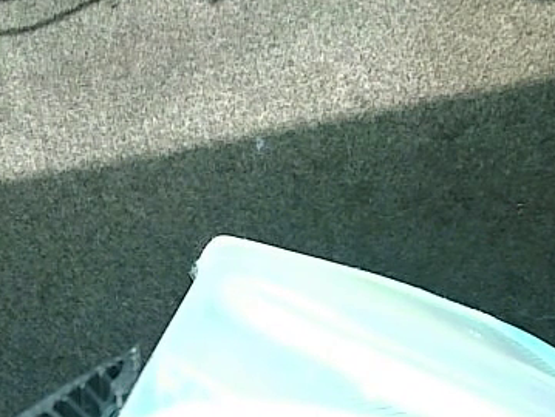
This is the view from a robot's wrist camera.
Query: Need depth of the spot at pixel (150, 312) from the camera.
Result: 25.1 cm
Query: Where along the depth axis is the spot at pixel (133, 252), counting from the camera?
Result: 25.3 cm
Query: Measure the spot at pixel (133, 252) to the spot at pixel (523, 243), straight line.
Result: 13.6 cm
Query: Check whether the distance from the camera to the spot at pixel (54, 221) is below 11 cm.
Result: No
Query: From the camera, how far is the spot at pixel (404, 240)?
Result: 25.1 cm
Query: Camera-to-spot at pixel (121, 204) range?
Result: 25.3 cm
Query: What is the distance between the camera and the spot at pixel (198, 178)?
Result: 25.3 cm
